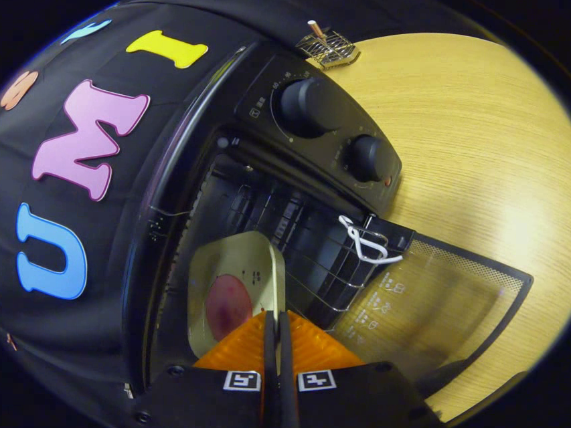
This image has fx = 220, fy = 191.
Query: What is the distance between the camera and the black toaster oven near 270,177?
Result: Approx. 0.125 metres
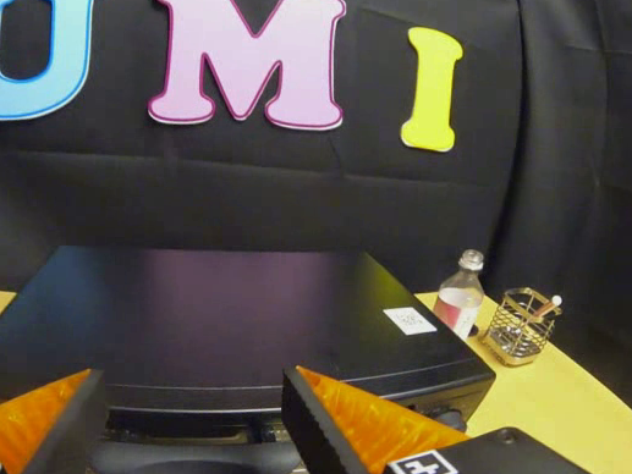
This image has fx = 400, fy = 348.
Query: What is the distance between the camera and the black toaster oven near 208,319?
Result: Approx. 0.255 metres
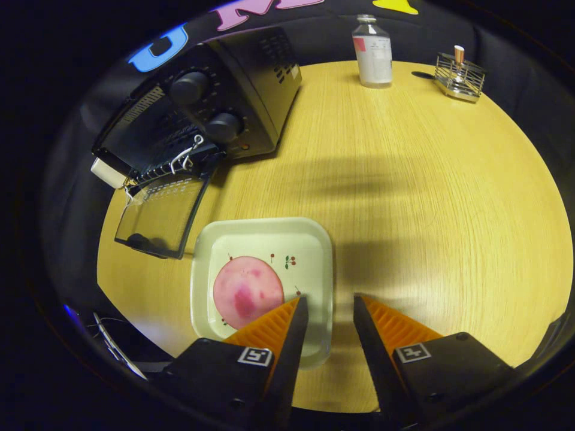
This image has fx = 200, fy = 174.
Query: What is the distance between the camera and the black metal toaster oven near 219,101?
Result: Approx. 0.145 metres
